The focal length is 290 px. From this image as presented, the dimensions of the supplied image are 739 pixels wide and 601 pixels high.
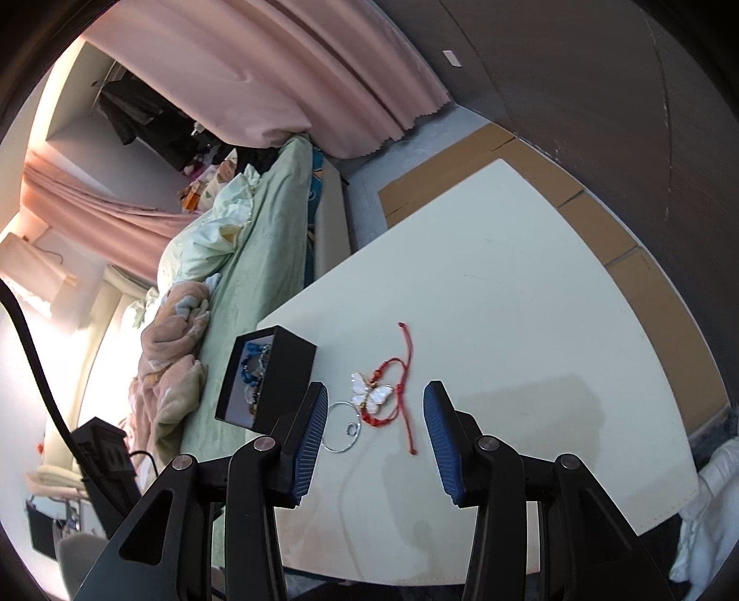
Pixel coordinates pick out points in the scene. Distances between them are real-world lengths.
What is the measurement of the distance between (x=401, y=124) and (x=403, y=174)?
38.7 cm

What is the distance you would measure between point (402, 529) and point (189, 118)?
108.37 inches

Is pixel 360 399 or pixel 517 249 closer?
pixel 517 249

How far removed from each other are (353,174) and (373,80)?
2.029ft

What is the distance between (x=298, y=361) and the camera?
11.88 inches

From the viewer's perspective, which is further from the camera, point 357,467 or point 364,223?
point 364,223

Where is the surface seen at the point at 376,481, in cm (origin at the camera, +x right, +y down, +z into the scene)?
(0.3, 13.2, 20.3)

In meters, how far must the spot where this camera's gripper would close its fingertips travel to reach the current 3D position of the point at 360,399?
0.128

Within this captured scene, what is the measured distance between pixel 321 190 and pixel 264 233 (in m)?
0.489

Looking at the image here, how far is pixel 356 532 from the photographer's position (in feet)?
0.613

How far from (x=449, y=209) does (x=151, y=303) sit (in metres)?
2.311

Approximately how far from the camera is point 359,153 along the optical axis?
1.471 m

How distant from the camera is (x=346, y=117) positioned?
1.243 meters

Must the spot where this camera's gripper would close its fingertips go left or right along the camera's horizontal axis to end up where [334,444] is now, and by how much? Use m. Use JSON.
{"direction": "left", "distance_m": 0.037}

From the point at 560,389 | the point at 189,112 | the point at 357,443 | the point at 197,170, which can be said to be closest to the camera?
the point at 560,389

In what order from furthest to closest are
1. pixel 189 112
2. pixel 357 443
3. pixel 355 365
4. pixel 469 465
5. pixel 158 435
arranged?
1. pixel 189 112
2. pixel 158 435
3. pixel 355 365
4. pixel 357 443
5. pixel 469 465

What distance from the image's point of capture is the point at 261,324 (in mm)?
445

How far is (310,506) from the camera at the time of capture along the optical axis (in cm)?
22.7

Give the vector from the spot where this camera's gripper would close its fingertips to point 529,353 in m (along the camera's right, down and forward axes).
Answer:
(0.106, -0.012, 0.044)

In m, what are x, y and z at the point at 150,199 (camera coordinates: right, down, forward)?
(-1.719, -0.916, 1.550)

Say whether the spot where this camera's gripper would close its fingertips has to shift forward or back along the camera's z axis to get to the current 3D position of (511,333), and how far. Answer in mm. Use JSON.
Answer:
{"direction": "forward", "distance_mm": 59}

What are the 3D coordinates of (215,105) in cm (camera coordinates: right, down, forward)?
(-79.5, -107.1, 96.1)

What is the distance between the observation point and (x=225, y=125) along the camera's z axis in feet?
3.409

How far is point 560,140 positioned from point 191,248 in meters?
1.167

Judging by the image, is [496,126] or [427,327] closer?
[427,327]

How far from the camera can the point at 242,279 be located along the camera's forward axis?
0.629m

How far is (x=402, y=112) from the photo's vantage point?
124.7cm
